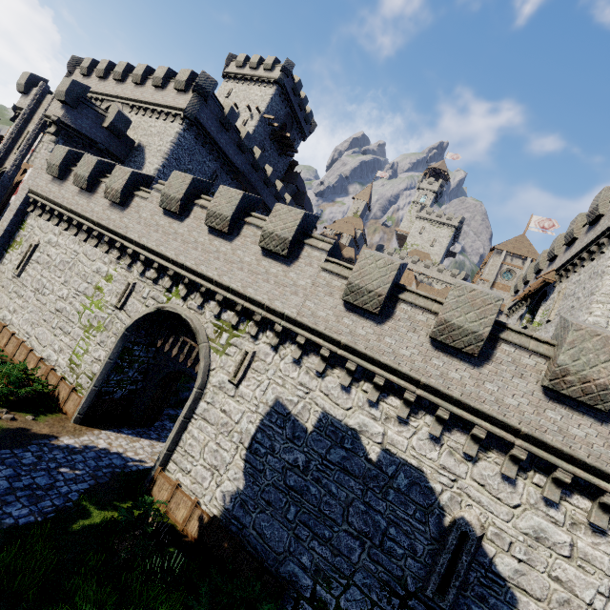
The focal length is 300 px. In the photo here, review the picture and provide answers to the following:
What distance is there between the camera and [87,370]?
46.7 feet

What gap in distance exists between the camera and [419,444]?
919 centimetres

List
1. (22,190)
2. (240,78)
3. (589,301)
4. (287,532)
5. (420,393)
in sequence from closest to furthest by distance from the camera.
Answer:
(420,393), (287,532), (589,301), (22,190), (240,78)

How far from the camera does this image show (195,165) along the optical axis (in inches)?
1112

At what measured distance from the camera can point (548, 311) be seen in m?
21.1

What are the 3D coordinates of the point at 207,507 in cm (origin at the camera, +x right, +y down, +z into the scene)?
(-347, 719, 1083)

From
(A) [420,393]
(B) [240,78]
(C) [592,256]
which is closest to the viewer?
(A) [420,393]

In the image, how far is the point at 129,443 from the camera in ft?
46.0

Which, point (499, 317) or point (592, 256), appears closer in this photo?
point (592, 256)

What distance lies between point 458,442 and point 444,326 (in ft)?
11.2

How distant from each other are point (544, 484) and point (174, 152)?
101ft

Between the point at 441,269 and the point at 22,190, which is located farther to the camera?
the point at 441,269

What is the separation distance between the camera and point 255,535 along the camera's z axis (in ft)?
33.0

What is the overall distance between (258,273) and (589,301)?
1667 cm

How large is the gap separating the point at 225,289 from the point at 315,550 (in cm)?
939

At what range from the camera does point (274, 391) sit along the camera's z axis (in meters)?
11.1

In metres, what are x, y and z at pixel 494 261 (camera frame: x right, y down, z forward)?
(29.25, -6.71, 47.16)

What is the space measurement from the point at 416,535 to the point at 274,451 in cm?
486

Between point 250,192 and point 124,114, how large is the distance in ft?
42.0

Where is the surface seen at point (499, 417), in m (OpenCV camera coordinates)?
(5.27, 3.06, 8.25)

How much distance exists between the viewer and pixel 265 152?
43344mm

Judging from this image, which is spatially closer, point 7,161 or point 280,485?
point 280,485

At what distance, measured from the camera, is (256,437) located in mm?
10875
